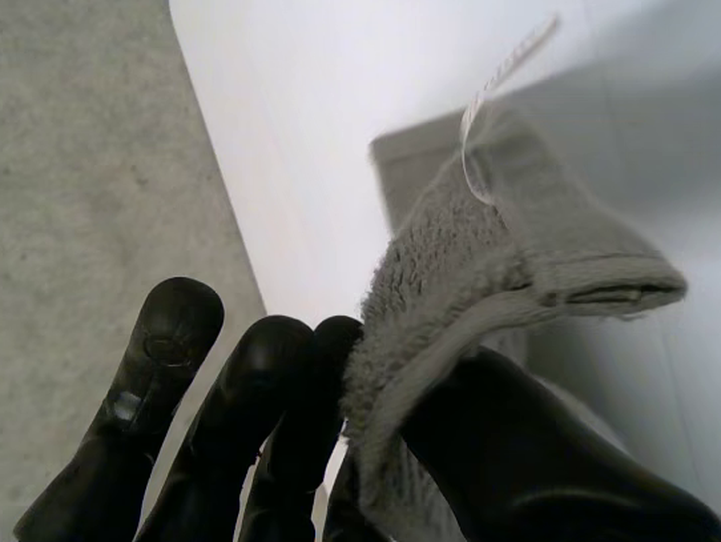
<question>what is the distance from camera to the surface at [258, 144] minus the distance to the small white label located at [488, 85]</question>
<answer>by 0.280m</answer>
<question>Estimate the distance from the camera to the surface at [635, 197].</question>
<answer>It's roughly 0.287m from the lens.</answer>
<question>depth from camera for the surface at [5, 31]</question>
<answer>About 0.595m.</answer>
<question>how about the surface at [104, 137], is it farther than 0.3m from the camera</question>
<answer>yes</answer>
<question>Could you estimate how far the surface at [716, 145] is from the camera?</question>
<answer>About 0.249m from the camera.</answer>
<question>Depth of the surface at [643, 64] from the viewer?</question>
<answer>0.262m.</answer>
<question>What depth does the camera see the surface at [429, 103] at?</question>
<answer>The surface at [429, 103] sits about 0.383m away.</answer>
